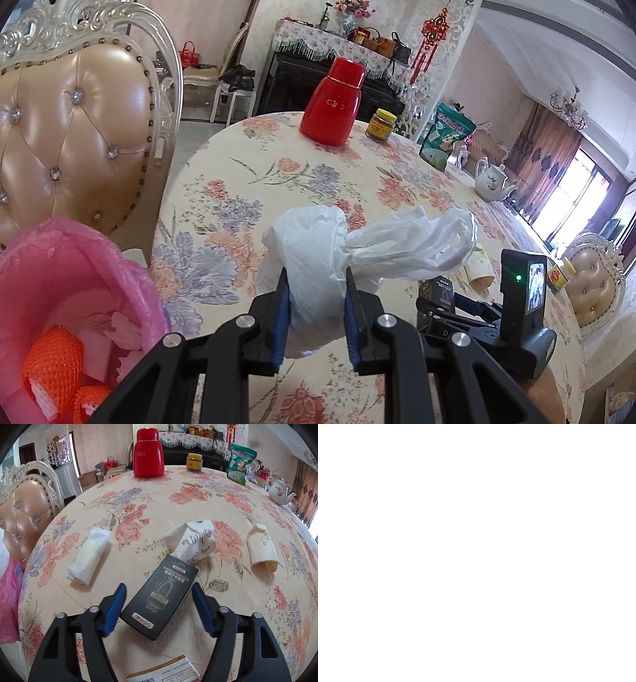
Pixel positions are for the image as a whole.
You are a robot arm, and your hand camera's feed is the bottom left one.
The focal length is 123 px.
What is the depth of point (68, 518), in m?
0.27
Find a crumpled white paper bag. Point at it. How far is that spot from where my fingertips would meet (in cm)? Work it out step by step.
Where the fingertips would meet: pixel (160, 589), depth: about 12.9 cm
Crumpled white paper bag: pixel (194, 540), depth: about 14.2 cm
Ahead = object depth - fingertip depth = 14.2 - 12.9 = 1.3 cm
Right of the fingertips: about 4.1 cm
Down from the fingertips: about -5.3 cm
Total distance = sqrt(ahead^2 + right^2 + down^2) = sqrt(1.3^2 + 4.1^2 + (-5.3)^2) = 6.8 cm
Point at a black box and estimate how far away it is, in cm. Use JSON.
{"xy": [159, 594], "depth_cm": 10.6}
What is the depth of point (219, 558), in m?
0.18
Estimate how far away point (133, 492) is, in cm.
34.2
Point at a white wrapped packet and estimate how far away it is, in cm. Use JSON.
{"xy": [89, 555], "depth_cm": 15.6}
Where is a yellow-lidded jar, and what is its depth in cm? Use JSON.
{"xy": [194, 462], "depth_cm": 49.1}
